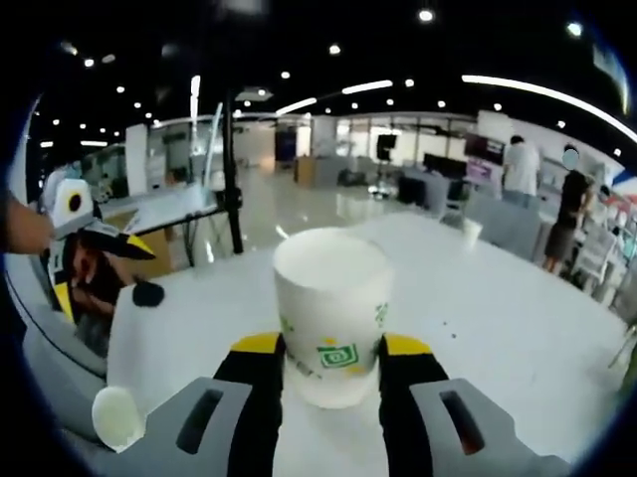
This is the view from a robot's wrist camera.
Q1. For this image, determine the depth of the white table at (498, 318). Report lengths in millimetres.
A1. Its depth is about 331 mm.

Q2. Could you estimate how far the black pole at (230, 179) is from the camera? Report lengths in millimetres.
A2. It's roughly 587 mm from the lens.

Q3. depth of the upright white paper cup at (332, 310)
Report lengths in millimetres.
A3. That's 75 mm.

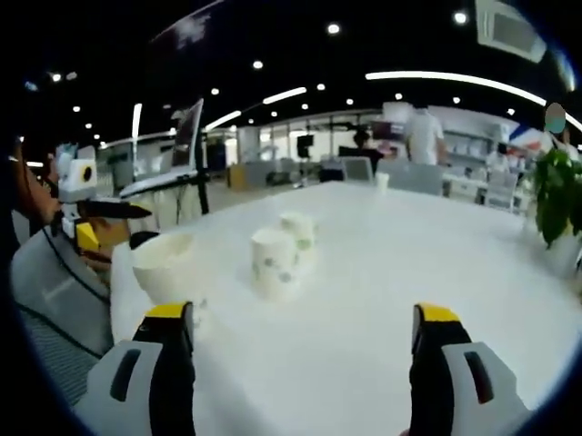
Q4. For this image, determine the depth of the plain cup at (165, 268). Report lengths in millimetres.
A4. Its depth is about 129 mm.

Q5. Could you estimate how far point (248, 311) is from the camera? Report lengths in millimetres.
A5. It's roughly 212 mm from the lens.

Q6. depth of point (344, 135)
Report lengths in millimetres.
A6. That's 5104 mm.

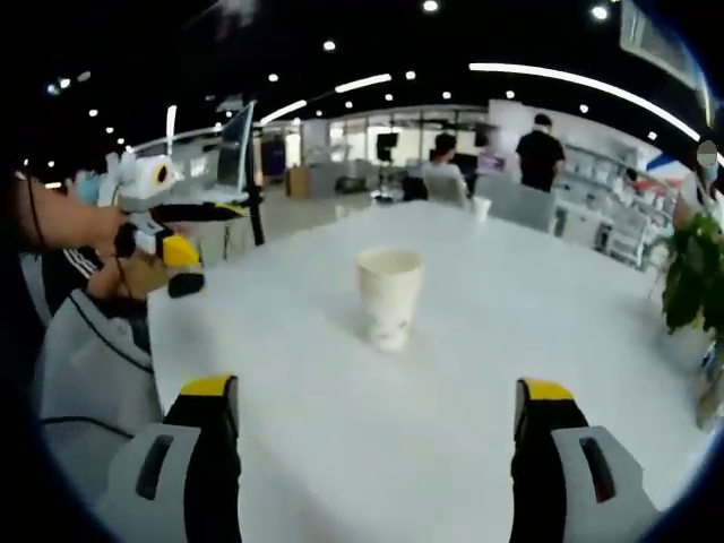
Q7. For this image, determine the depth of point (324, 253). Report lengths in millimetres.
A7. Its depth is about 567 mm.

Q8. Could you estimate how far point (269, 463) is from the camera? Report lengths in millimetres.
A8. It's roughly 155 mm from the lens.

Q9. depth of point (347, 218)
Report lengths in millimetres.
A9. That's 852 mm.

